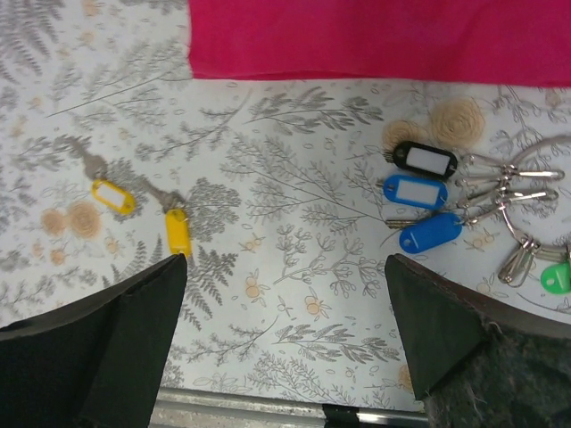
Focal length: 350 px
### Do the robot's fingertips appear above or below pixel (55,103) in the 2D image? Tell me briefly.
The robot's fingertips appear below pixel (55,103) in the 2D image.

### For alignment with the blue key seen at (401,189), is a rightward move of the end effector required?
Yes.

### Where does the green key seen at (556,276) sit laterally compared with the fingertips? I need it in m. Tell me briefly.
Close to 0.202m to the right.

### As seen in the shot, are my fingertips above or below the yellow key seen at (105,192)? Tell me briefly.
The fingertips appear below the yellow key seen at (105,192) in the shot.

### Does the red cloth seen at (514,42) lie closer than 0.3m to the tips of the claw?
Yes.

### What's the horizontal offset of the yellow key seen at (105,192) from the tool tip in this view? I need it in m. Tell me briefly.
Just about 0.180m to the left.

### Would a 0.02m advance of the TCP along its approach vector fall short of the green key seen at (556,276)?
Yes.

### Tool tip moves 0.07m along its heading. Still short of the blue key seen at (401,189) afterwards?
Yes.

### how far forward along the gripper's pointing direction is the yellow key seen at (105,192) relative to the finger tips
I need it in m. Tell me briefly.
Still 0.157m.

